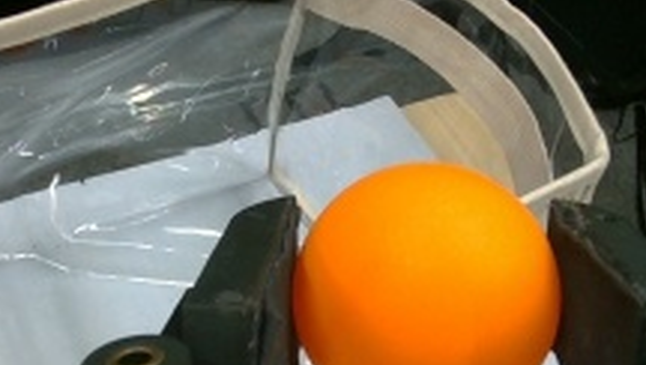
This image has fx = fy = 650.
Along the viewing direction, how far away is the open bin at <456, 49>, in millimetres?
314 millimetres
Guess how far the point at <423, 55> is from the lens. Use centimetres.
32.8 centimetres
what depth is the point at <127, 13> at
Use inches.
10.5 inches
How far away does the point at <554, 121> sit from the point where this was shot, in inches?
10.2 inches
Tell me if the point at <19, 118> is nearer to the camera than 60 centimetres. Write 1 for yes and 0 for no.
1
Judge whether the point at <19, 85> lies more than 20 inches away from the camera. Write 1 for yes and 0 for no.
0
